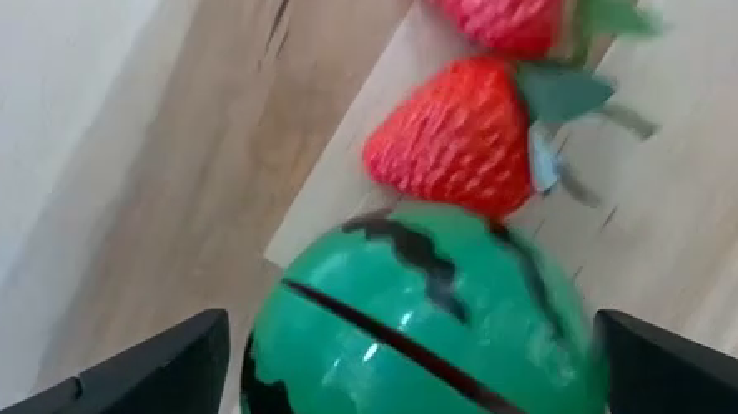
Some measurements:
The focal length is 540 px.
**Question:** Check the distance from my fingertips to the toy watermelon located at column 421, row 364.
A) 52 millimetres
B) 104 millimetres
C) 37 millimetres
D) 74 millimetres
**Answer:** C

